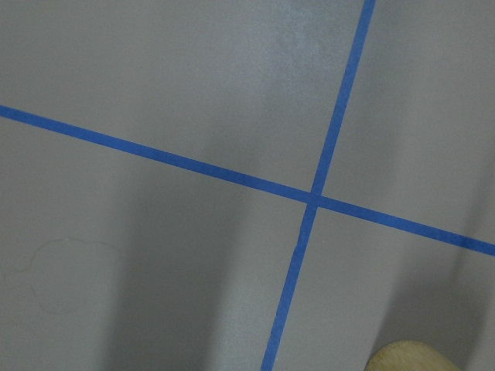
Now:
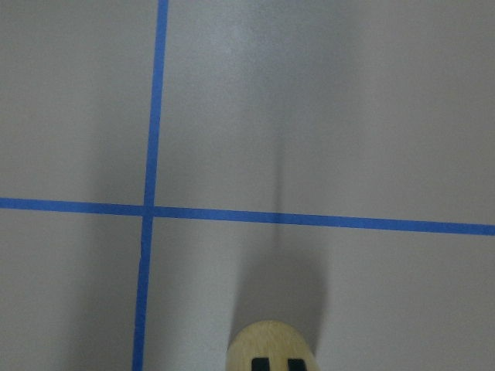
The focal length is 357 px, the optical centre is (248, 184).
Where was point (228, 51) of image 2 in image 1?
[433, 51]
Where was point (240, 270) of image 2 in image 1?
[397, 283]
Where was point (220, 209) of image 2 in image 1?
[389, 214]
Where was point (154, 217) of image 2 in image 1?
[318, 207]
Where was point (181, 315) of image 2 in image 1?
[325, 316]
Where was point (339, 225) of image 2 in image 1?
out of view
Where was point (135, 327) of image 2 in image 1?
[275, 317]
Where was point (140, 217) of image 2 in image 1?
[304, 204]
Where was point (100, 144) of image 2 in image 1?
[278, 119]
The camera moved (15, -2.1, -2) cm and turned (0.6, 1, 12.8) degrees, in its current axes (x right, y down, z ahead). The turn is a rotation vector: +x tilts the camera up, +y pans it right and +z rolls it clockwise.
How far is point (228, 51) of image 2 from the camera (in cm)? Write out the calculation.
Same point in image 1: (433, 51)
Lens distortion: small
With the camera's turn undone = (433, 51) rotated by (-0.6, -1, -12.8) degrees = (391, 20)
Disparity in x = 391 - 228 = 163 px
Pixels from centre = 391 - 248 = 143 px
Depth = (focal length × move right - pixels from centre × move ahead) / disparity = (357 × 15 - 143 × (-2)) / 163 = (5355 - (-286)) / 163 = 5641 / 163 = 34.6 cm
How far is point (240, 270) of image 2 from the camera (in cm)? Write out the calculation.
Same point in image 1: (397, 283)
Lens distortion: small
With the camera's turn undone = (397, 283) rotated by (-0.6, -1, -12.8) degrees = (409, 252)
Disparity in x = 409 - 240 = 169 px
Pixels from centre = 409 - 248 = 161 px
Depth = (focal length × move right - pixels from centre × move ahead) / disparity = (357 × 15 - 161 × (-2)) / 169 = (5355 - (-322)) / 169 = 5677 / 169 = 33.6 cm
